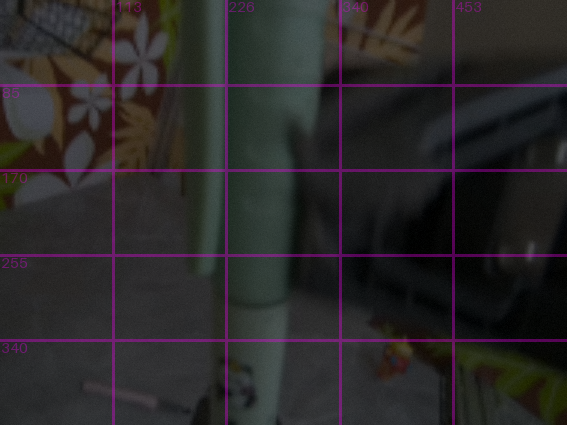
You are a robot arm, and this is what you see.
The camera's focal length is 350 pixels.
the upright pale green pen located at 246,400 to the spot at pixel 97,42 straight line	43.4cm
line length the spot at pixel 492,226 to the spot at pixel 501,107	2.9cm
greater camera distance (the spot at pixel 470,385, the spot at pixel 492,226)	the spot at pixel 470,385
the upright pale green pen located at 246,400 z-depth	5.6cm
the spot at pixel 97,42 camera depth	37.7cm
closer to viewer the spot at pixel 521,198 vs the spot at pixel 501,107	the spot at pixel 501,107
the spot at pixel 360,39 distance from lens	61.5cm
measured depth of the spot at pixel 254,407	5.7cm
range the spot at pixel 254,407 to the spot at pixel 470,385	74.2cm
